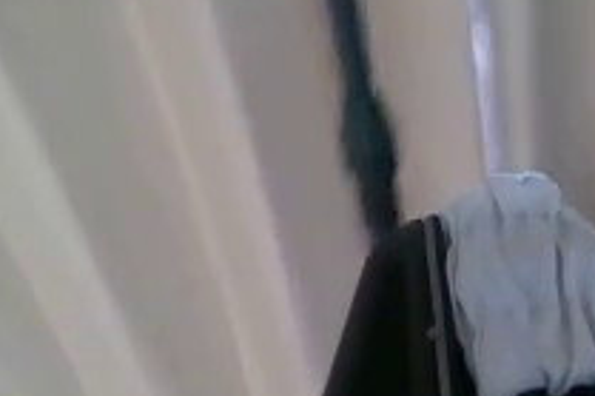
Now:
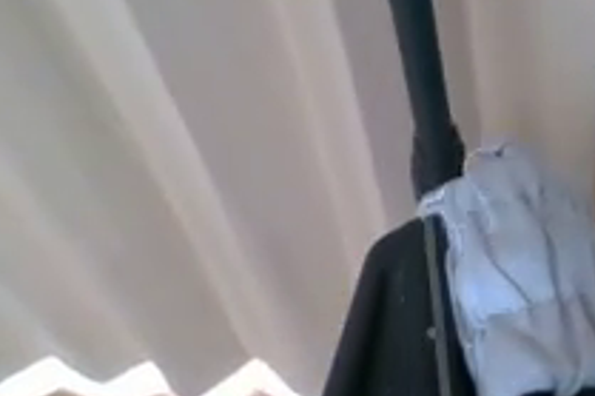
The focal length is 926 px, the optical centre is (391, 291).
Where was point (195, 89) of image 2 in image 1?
[87, 182]
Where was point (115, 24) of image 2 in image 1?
[5, 119]
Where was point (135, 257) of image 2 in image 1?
[24, 386]
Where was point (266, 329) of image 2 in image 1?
out of view
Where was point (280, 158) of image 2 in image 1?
[176, 248]
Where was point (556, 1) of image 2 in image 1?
[428, 52]
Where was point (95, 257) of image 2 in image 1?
out of view
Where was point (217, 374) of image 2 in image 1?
out of view
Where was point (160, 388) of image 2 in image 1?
out of view
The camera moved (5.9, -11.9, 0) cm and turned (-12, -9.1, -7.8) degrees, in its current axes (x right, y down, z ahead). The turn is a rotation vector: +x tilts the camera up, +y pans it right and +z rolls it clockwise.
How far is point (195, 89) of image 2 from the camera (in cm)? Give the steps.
In image 1: (87, 182)
Lens distortion: small
With the camera's turn undone = (87, 182) rotated by (12, 9.1, 7.8) degrees = (263, -46)
Disparity in y = -46 - 89 = -135 px
Pixels from centre = -46 - 291 = -337 px
Depth = (focal length · move down - pixels from centre · move ahead) / disparity = (926 · (-11.9) - (-337) · 0) / (-135) = (-11019.4 - 0) / (-135) = -11019.4 / (-135) = 81.6 cm
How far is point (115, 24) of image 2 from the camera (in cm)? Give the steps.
In image 1: (5, 119)
Lens distortion: small
With the camera's turn undone = (5, 119) rotated by (12, 9.1, 7.8) degrees = (189, -121)
Disparity in y = -121 - 24 = -145 px
Pixels from centre = -121 - 291 = -412 px
Depth = (focal length · move down - pixels from centre · move ahead) / disparity = (926 · (-11.9) - (-412) · 0) / (-145) = (-11019.4 - 0) / (-145) = -11019.4 / (-145) = 76.0 cm
